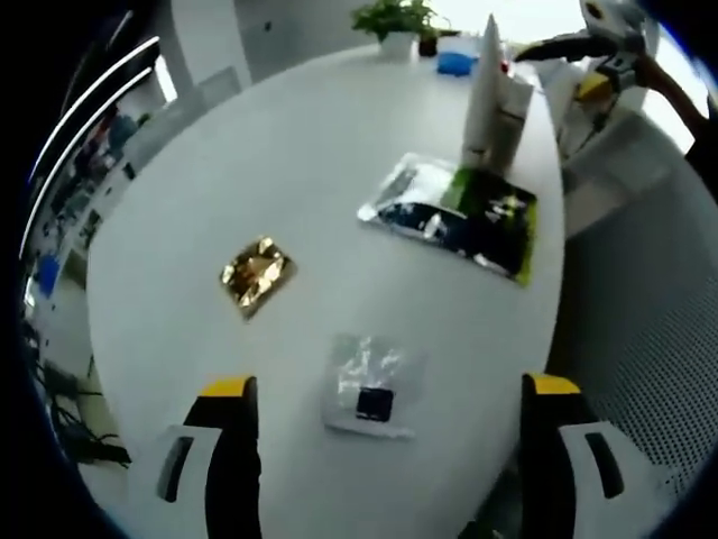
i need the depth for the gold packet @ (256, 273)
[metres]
roughly 0.190 metres
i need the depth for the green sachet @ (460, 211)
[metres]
roughly 0.204 metres
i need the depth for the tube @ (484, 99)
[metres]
roughly 0.154 metres
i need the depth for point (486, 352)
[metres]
roughly 0.148 metres
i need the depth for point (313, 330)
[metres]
roughly 0.164 metres
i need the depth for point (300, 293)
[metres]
roughly 0.179 metres
